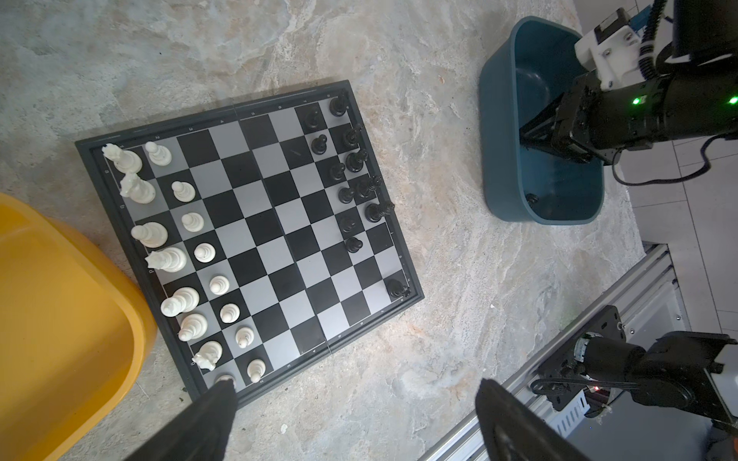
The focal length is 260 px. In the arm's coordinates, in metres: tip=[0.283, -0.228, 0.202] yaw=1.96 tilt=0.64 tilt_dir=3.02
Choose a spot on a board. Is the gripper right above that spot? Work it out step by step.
Board: at (308, 293)
Going straight down, the gripper lands at: (293, 315)
Offset right in the picture ≈ 0.015 m
Offset up in the picture ≈ 0.019 m
Picture right, in the arm's axes = (cos(yaw), sin(yaw)) = (cos(1.96), sin(1.96)) = (-0.379, 0.925)
Picture up, in the arm's axes = (-sin(yaw), cos(yaw)) = (-0.925, -0.379)
Move = offset right * picture right + offset up * picture up = 0.015 * (-0.379, 0.925) + 0.019 * (-0.925, -0.379) = (-0.023, 0.007) m
New position = tip + move = (0.283, -0.228) + (-0.023, 0.007) = (0.260, -0.221) m
Distance to move = sqrt((-0.023)^2 + 0.007^2) = 0.024 m
Lined up (within 0.02 m)? 0.024 >= 0.02, so no
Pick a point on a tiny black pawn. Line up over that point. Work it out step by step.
Tiny black pawn: at (319, 145)
Going straight down, the gripper lands at: (293, 315)
Offset right in the picture ≈ 0.020 m
Offset up in the picture ≈ 0.160 m
Picture right, in the arm's axes = (cos(yaw), sin(yaw)) = (cos(1.96), sin(1.96)) = (-0.379, 0.925)
Picture up, in the arm's axes = (-sin(yaw), cos(yaw)) = (-0.925, -0.379)
Move = offset right * picture right + offset up * picture up = 0.020 * (-0.379, 0.925) + 0.160 * (-0.925, -0.379) = (-0.156, -0.042) m
New position = tip + move = (0.283, -0.228) + (-0.156, -0.042) = (0.127, -0.270) m
Distance to move = sqrt((-0.156)^2 + (-0.042)^2) = 0.162 m
Lined up before moving (within 0.02 m)? 0.162 >= 0.02, so no
